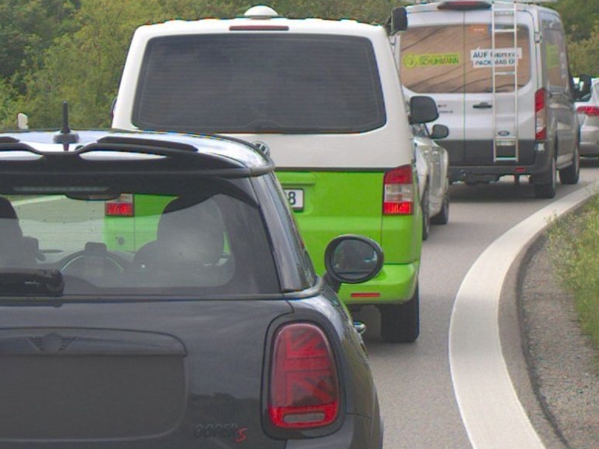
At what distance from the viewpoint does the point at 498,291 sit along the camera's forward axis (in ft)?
64.9

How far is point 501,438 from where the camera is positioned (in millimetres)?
11958

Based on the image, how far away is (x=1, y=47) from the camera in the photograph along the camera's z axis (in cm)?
7488

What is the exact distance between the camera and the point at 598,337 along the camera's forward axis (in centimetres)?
1703

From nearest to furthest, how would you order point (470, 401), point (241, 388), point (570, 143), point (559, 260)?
1. point (241, 388)
2. point (470, 401)
3. point (559, 260)
4. point (570, 143)

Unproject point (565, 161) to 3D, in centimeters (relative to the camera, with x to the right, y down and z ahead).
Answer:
(323, -76, 3273)

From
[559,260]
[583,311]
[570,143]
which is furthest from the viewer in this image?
[570,143]

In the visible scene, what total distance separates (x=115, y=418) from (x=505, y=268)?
1573 centimetres

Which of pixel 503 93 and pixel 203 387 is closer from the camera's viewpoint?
pixel 203 387

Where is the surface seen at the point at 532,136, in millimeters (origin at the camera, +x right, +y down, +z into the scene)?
(2816, -1065, 32657)

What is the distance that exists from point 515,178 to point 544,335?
1580cm

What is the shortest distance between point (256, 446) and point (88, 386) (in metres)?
0.52

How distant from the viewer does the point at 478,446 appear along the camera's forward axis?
11830mm

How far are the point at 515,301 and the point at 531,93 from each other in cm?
1371

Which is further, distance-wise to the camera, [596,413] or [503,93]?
[503,93]

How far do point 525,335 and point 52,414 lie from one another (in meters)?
10.1

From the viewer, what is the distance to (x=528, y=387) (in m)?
13.9

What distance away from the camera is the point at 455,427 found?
12.4 m

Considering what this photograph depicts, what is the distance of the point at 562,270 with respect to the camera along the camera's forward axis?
23008 mm

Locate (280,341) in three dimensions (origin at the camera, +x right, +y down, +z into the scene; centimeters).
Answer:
(-5, 29, 676)

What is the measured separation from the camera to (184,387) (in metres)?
6.73

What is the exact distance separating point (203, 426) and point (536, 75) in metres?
26.2

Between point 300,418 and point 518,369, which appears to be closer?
point 300,418
